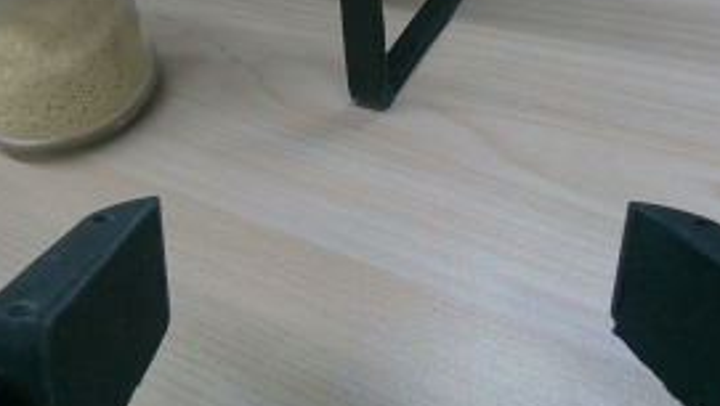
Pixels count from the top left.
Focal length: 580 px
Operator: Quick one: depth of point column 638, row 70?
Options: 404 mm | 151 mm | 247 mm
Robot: 151 mm
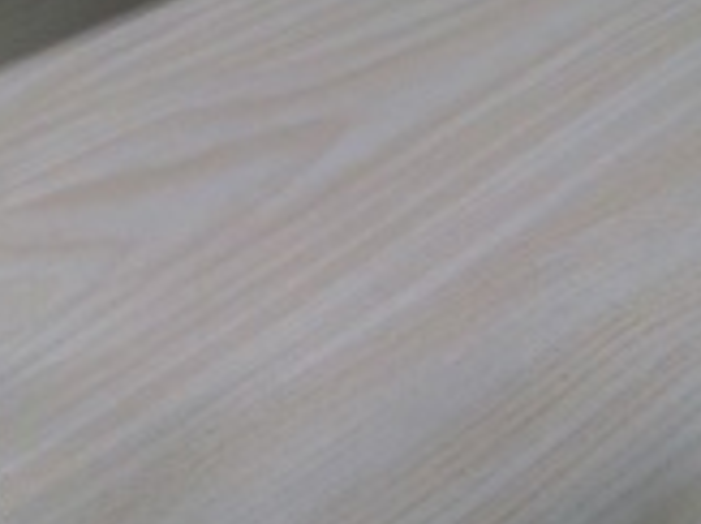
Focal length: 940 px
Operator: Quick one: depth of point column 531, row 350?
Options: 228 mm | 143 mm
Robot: 143 mm
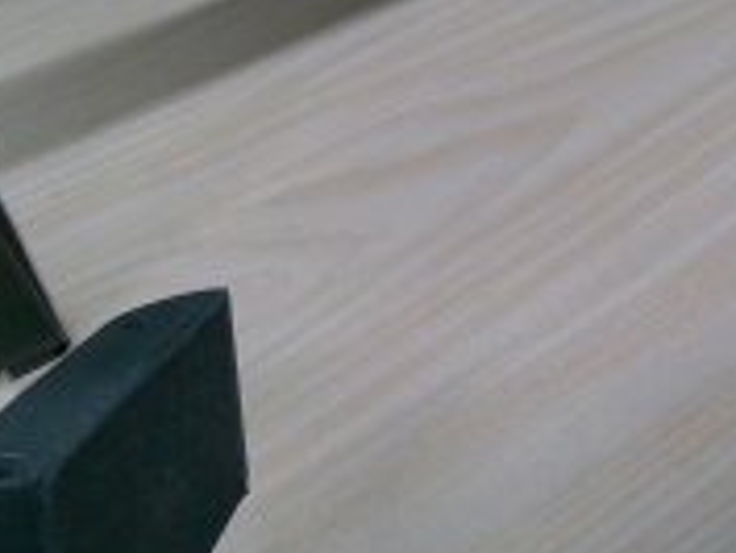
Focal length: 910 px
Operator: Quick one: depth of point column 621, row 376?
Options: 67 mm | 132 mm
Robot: 132 mm
